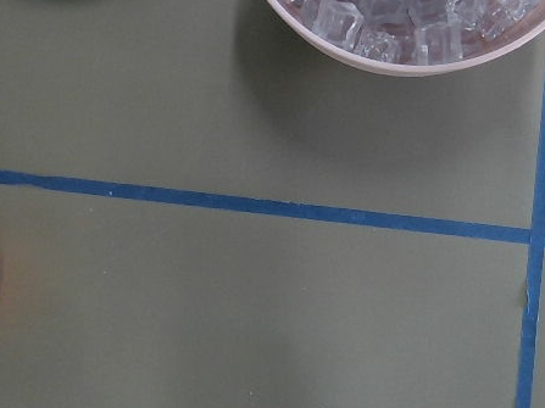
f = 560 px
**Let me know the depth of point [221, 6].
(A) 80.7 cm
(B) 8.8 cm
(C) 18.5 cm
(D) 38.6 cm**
(D) 38.6 cm

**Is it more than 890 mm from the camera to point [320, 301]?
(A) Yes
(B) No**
(B) No

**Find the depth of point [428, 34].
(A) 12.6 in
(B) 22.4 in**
(A) 12.6 in

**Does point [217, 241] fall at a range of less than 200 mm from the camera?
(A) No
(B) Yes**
(A) No

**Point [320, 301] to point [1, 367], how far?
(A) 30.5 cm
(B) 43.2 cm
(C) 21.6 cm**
(C) 21.6 cm

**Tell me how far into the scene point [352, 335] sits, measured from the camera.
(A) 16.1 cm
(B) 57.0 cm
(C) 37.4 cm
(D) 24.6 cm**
(C) 37.4 cm

